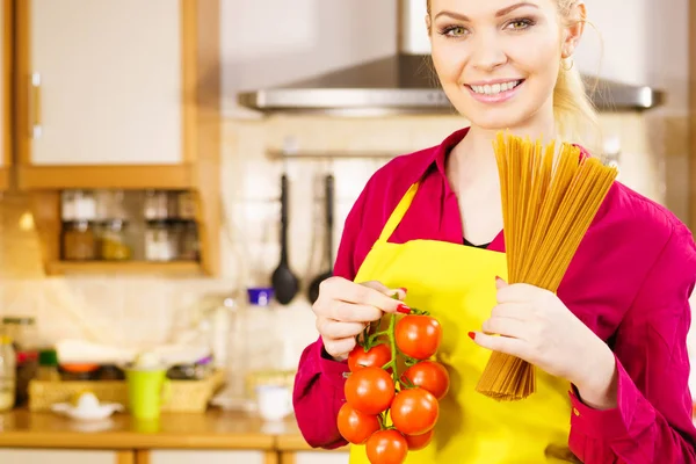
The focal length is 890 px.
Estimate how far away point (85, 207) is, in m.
2.799
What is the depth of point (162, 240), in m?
2.789
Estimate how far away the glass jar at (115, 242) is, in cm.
282.6
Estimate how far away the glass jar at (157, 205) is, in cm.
277.7
